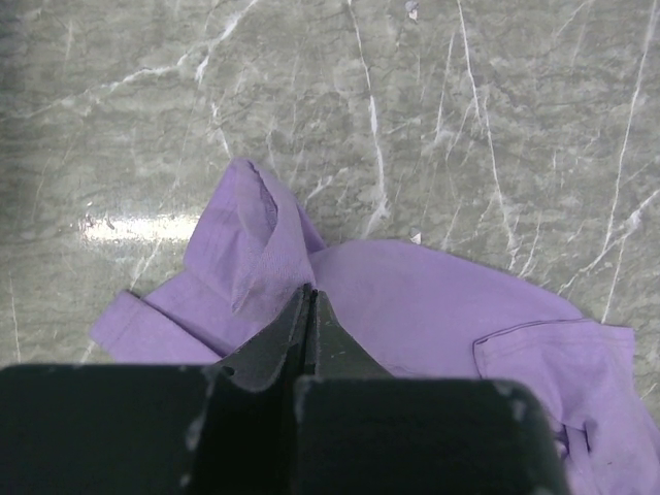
**Question:** How much farther from the camera is the spot at pixel (598,113) than the spot at pixel (64,124), in metres? Answer in a sentence.
**Answer:** How much farther the spot at pixel (598,113) is than the spot at pixel (64,124) from the camera: 0.092 meters.

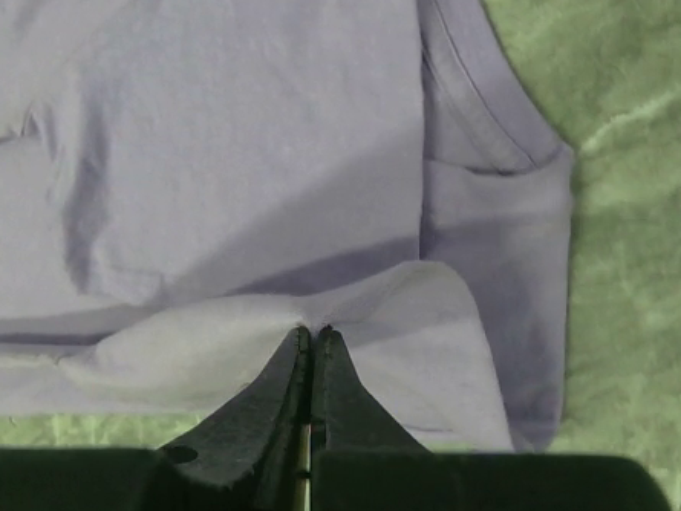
**Question:** How much farther from the camera is the spot at pixel (114,201) than the spot at pixel (432,412), in metres? Answer in a sentence.
**Answer:** How much farther the spot at pixel (114,201) is than the spot at pixel (432,412) from the camera: 0.049 meters.

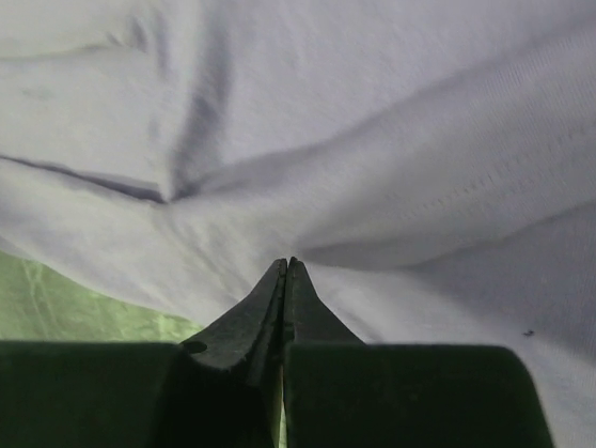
**Question:** How much farther from the camera is the spot at pixel (125,275) than the spot at pixel (306,138), in metres? Answer in a sentence.
**Answer:** How much farther the spot at pixel (125,275) is than the spot at pixel (306,138) from the camera: 0.120 meters.

